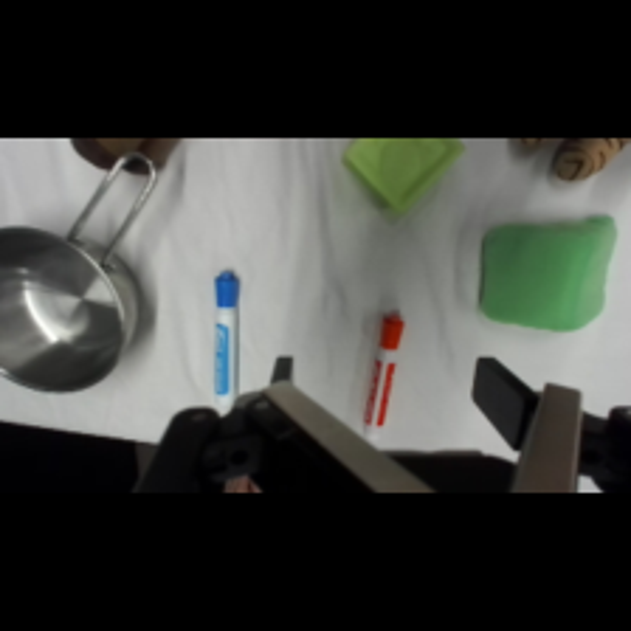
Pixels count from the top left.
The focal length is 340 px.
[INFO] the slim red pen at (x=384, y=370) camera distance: 31 centimeters
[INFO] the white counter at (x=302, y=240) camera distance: 28 centimeters
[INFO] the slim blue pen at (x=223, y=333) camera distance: 30 centimeters
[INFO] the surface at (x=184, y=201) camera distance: 27 centimeters
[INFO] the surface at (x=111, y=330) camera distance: 30 centimeters
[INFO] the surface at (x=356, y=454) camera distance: 8 centimeters
